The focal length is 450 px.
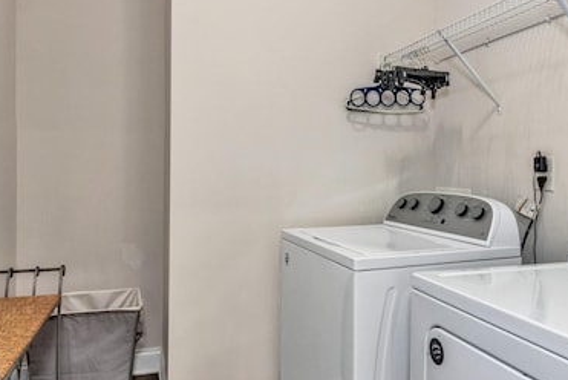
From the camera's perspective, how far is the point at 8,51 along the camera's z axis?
2.20m

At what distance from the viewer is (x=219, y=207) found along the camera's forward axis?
1922mm

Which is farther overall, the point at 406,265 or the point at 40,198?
the point at 40,198

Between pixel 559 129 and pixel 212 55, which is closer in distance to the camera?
pixel 559 129

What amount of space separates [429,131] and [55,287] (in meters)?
2.12

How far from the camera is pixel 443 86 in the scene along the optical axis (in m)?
1.96

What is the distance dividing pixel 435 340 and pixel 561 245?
0.78 m

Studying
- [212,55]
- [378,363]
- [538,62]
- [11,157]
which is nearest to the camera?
[378,363]

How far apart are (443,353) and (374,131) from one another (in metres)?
1.29

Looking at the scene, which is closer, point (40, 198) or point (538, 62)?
point (538, 62)

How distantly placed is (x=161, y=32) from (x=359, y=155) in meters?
1.34

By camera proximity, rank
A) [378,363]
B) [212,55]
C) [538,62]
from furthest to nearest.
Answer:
[212,55] → [538,62] → [378,363]

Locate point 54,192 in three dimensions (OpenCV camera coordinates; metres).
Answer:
(-1.21, 0.01, 2.40)

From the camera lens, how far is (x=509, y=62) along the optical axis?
1.75 meters

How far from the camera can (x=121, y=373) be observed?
197 centimetres

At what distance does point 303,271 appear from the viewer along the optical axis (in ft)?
5.37

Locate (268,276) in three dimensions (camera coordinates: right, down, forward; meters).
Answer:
(-0.06, 0.38, 1.98)

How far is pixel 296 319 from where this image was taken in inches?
67.5

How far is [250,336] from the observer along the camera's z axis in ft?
6.48

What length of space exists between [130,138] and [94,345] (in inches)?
43.6

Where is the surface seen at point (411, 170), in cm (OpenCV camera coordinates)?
(63, -10, 219)

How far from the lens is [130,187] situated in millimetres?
2515

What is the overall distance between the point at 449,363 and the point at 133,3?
238 cm
